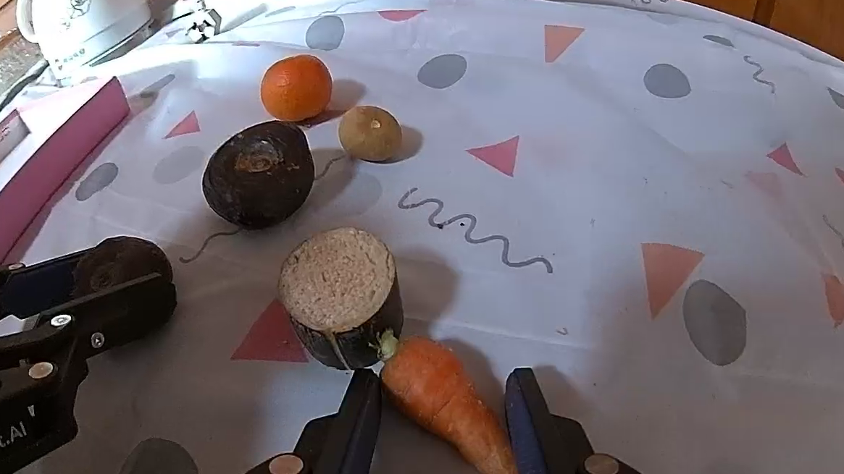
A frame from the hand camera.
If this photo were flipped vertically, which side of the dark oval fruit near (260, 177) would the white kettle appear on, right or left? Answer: left
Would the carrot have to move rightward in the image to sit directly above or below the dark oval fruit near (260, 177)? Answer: no
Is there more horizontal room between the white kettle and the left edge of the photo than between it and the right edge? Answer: no
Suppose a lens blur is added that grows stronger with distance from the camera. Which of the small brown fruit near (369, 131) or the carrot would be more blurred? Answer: the small brown fruit
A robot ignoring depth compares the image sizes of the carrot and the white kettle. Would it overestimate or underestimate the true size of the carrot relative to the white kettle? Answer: overestimate
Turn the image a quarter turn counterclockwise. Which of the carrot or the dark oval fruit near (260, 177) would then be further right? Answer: the carrot
